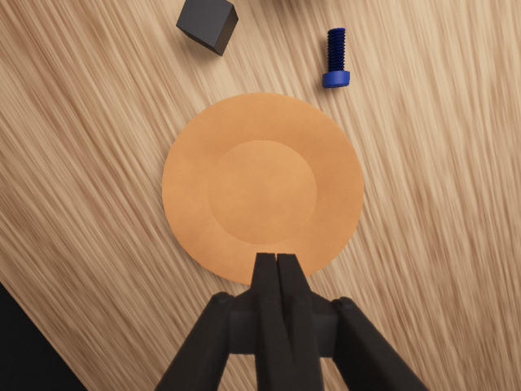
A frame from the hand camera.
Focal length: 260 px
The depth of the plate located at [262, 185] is 28.9 cm.
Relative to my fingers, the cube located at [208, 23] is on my left.
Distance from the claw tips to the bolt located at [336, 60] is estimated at 19.9 cm.
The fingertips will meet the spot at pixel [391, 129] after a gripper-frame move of 12.6 cm to the right, 7.1 cm up and 15.8 cm forward.
